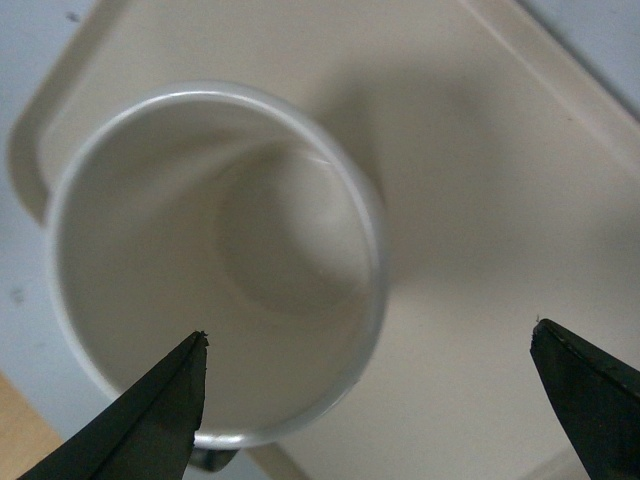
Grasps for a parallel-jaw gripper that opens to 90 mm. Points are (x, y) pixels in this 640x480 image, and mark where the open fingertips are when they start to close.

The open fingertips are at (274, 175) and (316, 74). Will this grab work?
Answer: Yes

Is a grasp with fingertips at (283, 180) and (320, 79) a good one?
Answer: Yes

